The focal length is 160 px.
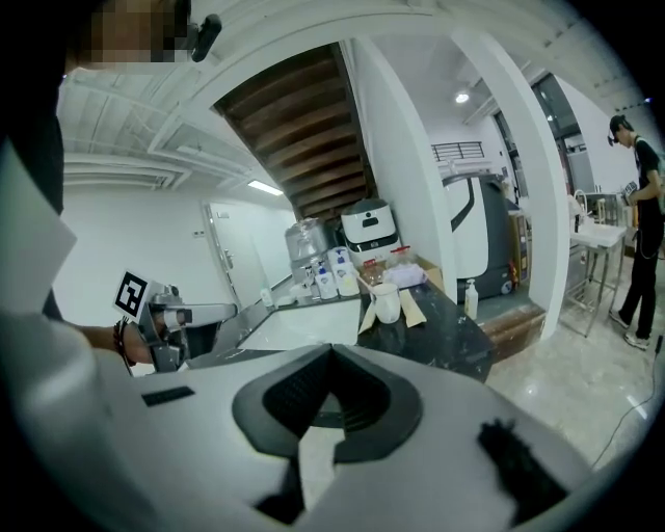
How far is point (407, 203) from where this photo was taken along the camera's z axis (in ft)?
3.89

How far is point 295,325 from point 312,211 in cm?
237.7

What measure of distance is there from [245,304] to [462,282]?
3.10 meters

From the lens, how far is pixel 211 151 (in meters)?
1.60

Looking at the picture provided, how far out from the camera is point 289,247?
5.995 feet

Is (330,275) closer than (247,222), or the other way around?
(330,275)

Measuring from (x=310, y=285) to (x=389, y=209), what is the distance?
127.5 cm

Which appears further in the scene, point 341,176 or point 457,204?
point 341,176

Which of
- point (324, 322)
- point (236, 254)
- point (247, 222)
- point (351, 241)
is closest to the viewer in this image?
point (324, 322)

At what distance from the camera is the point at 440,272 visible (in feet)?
2.82

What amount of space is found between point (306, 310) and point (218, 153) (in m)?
2.65

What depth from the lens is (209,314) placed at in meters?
0.18

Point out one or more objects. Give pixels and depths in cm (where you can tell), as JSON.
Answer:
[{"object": "cup", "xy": [386, 303], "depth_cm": 37.1}, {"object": "toothbrush", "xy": [366, 283]}]

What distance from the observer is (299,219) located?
2652 mm

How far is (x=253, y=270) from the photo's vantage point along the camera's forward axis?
2.93 metres

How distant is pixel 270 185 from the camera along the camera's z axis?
3.03 m

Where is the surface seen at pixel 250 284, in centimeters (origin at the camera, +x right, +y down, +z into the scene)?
(-159.6, 37.4, 281.1)

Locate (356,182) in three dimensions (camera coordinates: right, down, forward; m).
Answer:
(0.356, -1.273, 2.247)
